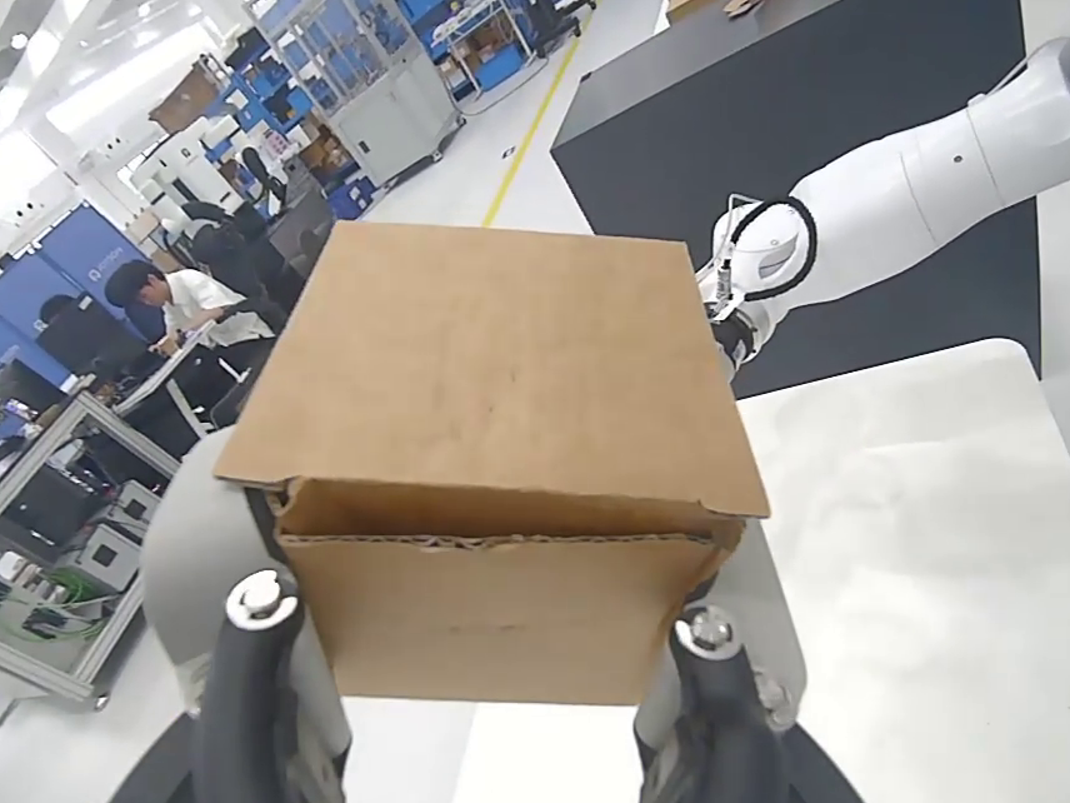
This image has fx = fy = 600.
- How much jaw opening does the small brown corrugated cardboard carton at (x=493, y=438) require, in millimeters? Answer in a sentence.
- The width of the small brown corrugated cardboard carton at (x=493, y=438) is 85mm.
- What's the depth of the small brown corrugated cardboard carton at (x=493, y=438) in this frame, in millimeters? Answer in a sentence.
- The camera's distance to the small brown corrugated cardboard carton at (x=493, y=438) comes out to 96mm.
